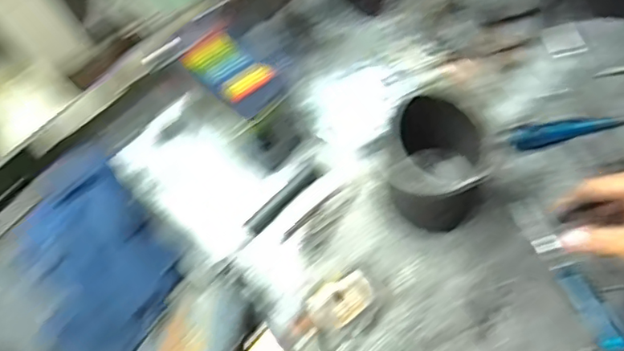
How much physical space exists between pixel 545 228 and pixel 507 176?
0.074 m

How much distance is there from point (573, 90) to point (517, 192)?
162 mm

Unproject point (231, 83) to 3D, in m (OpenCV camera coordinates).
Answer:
(-0.077, -0.089, 0.556)

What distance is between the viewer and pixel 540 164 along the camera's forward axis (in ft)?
2.009

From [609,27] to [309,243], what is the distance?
0.487 meters

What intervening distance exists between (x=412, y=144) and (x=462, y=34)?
0.169 m

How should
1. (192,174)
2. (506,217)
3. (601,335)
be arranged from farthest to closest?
1. (192,174)
2. (506,217)
3. (601,335)

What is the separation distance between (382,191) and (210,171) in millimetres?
202

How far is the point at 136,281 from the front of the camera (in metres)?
0.588

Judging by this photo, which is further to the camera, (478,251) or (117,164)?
(117,164)

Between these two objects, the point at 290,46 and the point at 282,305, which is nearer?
the point at 282,305

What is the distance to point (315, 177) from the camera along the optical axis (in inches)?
24.91

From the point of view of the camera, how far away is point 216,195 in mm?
642

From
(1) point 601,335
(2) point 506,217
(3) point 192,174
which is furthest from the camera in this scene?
(3) point 192,174

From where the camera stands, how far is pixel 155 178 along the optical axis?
2.143 feet

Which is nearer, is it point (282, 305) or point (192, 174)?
point (282, 305)

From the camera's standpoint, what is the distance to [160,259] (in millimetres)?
609

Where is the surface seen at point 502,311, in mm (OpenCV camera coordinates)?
(205, 146, 551)

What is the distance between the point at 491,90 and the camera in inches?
26.87

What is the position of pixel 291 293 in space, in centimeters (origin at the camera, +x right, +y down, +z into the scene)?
(-2.1, 12.9, 58.5)

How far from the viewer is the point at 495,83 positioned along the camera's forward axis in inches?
26.73

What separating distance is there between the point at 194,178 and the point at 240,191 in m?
0.057

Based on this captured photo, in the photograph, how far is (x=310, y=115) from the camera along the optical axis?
2.085 ft
